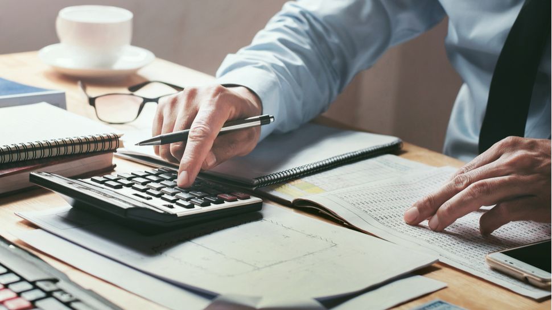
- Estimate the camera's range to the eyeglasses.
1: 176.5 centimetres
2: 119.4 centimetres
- 2
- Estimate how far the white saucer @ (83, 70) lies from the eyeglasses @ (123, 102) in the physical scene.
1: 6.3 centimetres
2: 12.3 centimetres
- 2
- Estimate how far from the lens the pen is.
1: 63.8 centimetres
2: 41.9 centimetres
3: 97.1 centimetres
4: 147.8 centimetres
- 3
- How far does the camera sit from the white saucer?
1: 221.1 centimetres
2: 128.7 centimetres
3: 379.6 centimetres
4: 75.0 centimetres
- 2
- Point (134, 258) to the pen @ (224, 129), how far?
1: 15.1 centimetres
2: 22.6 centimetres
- 2
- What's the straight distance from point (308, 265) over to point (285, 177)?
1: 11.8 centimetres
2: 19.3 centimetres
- 2
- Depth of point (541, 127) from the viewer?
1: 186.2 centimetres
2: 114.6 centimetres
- 2
